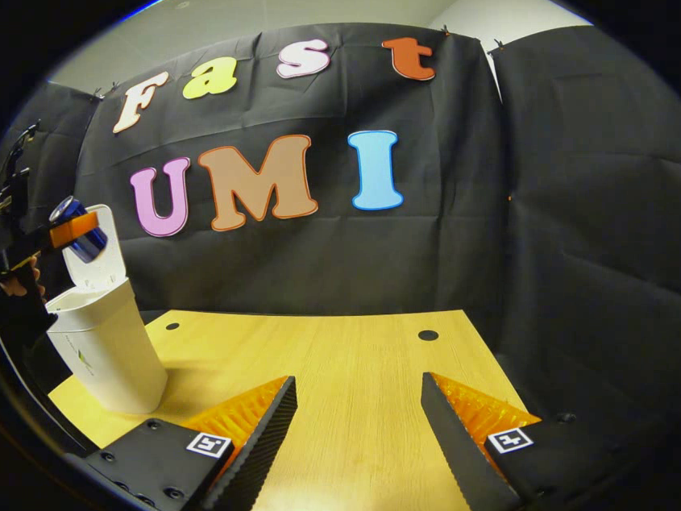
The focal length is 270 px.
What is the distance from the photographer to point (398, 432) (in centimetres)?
32.1

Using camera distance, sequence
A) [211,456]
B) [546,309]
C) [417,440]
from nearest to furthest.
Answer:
1. [211,456]
2. [417,440]
3. [546,309]

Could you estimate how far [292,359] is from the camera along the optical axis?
572mm

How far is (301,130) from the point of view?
78.6 cm

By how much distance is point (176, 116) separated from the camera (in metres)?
0.755

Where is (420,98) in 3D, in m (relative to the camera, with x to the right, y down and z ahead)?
(0.272, -0.648, 0.767)

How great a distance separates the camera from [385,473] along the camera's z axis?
0.780 feet

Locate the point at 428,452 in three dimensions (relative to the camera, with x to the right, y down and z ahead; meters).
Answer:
(0.128, 0.320, 0.267)

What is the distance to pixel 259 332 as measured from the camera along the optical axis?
719mm

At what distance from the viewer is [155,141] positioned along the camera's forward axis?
0.751 meters

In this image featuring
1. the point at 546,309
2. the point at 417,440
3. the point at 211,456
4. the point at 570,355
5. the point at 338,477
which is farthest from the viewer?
the point at 546,309

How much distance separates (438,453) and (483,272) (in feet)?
2.402

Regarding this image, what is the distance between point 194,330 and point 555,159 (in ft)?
4.297

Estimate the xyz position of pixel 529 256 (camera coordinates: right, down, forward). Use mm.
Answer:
(632, -17, 730)

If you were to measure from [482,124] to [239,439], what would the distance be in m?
1.066

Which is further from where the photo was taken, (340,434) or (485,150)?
(485,150)

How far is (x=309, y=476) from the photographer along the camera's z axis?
0.780 ft

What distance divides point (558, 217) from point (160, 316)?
4.783ft

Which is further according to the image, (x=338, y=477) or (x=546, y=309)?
(x=546, y=309)

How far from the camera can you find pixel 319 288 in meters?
0.882

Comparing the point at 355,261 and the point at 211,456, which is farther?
the point at 355,261

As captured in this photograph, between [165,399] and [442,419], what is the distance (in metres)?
0.571

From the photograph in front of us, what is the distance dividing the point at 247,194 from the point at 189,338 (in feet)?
1.804
